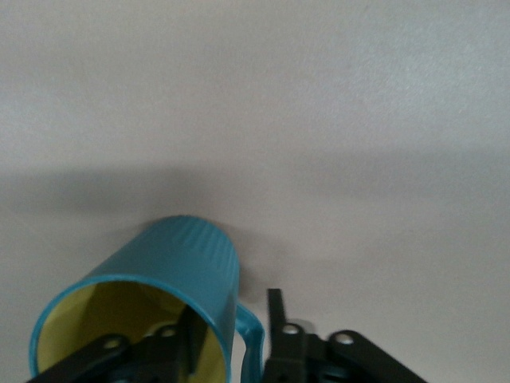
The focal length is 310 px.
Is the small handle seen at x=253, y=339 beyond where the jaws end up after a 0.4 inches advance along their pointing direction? yes
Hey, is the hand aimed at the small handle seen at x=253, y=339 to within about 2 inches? yes
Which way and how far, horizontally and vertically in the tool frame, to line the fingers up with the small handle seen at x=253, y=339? right: 0.4 inches, down: 1.3 inches
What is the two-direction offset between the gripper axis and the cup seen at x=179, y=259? left: 1.0 inches, up: 1.2 inches
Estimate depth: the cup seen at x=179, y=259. 5.8 inches
